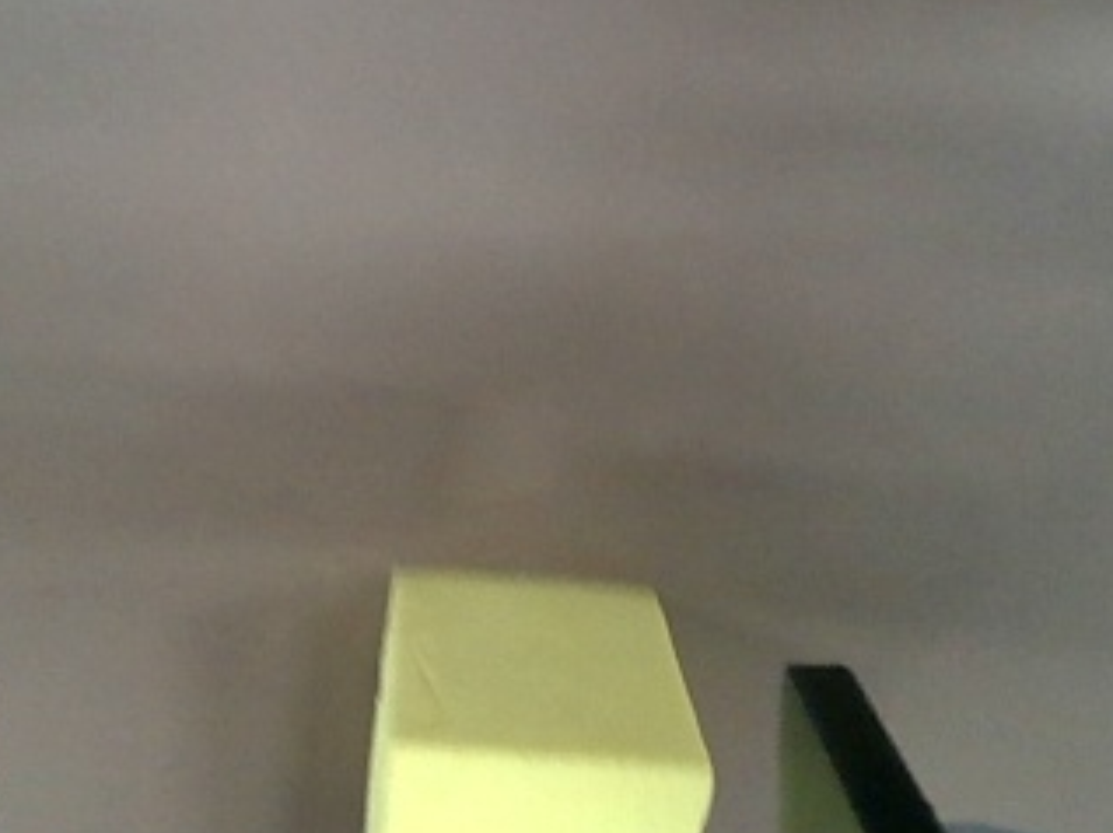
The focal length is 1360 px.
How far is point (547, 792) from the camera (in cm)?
24.1
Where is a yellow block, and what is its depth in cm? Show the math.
Location: (530, 796)
Edge pixels: (369, 790), (708, 816)
Span in the image = sqrt((708 - 369)**2 + (816 - 790)**2) = 340 px
True span ~ 6.2 cm
Depth = focal length * true span / span in the image = 1360 * 6.2 / 340 = 24.8 cm
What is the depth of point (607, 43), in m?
0.262
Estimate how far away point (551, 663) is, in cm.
26.8
